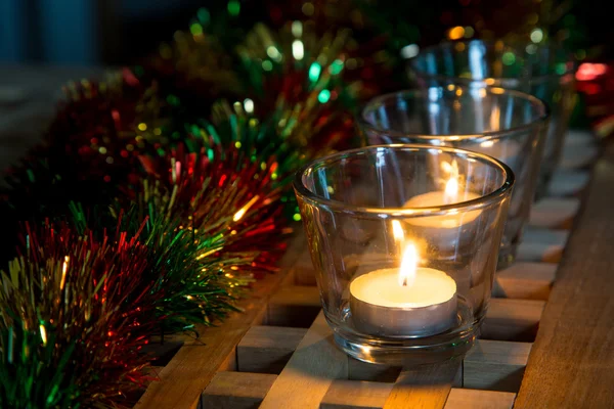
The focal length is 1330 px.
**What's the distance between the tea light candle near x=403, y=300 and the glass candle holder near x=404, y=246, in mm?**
19 mm

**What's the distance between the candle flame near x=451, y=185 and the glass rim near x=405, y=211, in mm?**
71 mm

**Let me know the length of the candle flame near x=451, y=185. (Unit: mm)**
17 mm

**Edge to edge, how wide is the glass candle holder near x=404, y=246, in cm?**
7.9 cm

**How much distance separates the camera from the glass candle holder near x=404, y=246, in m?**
0.479 m

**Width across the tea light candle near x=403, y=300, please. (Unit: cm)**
3.8 cm

